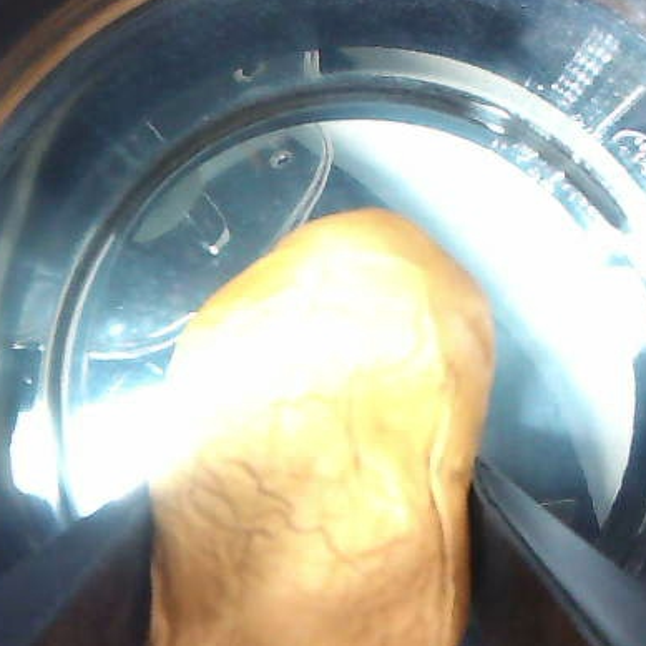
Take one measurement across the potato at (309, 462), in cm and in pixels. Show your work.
Real size ~ 3.7 cm
Opposite edges: (193, 451), (469, 479)
Apparent size = sqrt((469 - 193)**2 + (479 - 451)**2) = 277 px
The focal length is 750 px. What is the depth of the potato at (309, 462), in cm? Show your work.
Depth = focal length * real size / apparent size = 750 * 3.7 / 277 = 10.0 cm
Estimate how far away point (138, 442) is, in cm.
17.0
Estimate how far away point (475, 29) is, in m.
0.150
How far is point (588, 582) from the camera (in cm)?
8.6
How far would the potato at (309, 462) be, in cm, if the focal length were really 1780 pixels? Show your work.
Depth = focal length * real size / apparent size = 1780 * 3.7 / 277 = 23.8 cm
